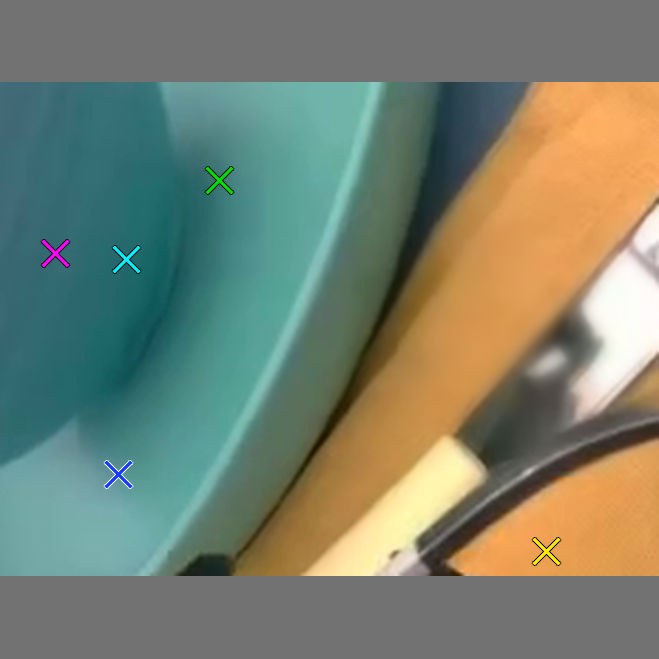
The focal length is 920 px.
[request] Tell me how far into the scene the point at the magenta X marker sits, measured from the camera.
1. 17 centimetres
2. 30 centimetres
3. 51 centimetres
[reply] 1.
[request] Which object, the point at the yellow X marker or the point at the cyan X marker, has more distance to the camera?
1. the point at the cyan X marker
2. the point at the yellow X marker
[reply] 1.
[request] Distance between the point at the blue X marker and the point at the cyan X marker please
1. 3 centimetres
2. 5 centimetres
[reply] 2.
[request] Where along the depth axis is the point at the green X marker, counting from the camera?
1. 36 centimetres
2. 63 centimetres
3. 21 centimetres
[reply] 3.
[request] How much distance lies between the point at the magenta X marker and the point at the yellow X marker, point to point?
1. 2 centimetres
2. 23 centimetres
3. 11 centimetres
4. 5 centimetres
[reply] 3.
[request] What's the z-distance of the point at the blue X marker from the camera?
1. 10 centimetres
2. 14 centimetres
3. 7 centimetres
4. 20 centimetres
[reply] 4.
